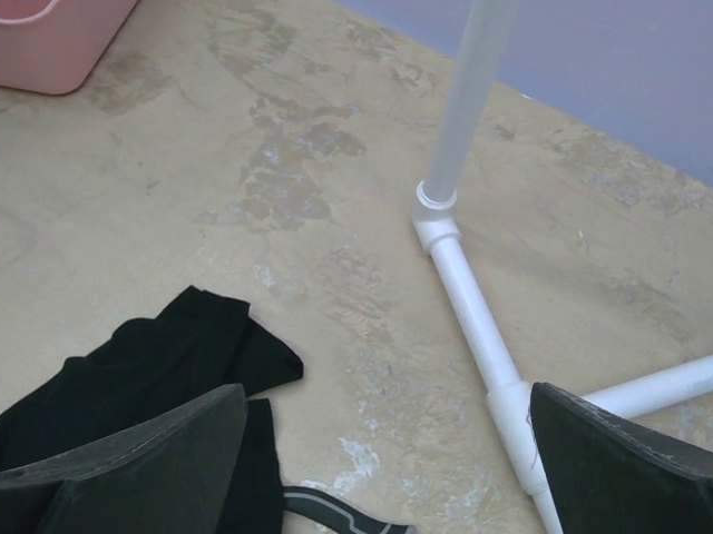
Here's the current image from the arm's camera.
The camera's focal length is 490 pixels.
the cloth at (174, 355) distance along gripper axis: 11.6 centimetres.
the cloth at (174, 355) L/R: Left.
